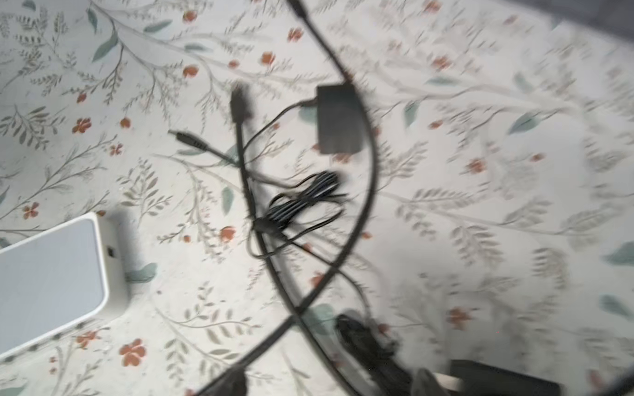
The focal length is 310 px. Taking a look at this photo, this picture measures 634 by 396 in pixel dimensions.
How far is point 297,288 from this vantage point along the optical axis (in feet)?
0.718

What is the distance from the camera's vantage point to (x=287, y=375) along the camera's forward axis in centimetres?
19.7

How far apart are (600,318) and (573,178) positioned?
0.099 meters

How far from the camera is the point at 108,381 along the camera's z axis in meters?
0.204

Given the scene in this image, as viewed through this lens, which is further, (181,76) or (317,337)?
(181,76)

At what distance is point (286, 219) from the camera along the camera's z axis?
23.0cm

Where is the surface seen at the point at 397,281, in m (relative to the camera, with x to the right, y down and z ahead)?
(0.057, 0.055, 0.215)

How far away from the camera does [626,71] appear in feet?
0.906

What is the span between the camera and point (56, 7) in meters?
0.364

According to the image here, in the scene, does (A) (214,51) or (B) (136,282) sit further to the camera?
(A) (214,51)

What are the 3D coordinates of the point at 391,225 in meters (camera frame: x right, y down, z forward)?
(0.056, 0.020, 0.233)

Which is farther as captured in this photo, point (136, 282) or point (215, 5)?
point (215, 5)

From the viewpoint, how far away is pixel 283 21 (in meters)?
0.332

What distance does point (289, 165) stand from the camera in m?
0.260

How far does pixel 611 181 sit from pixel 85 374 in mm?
401

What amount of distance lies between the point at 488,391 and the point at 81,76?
41.6 cm

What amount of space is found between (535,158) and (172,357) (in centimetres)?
30.4
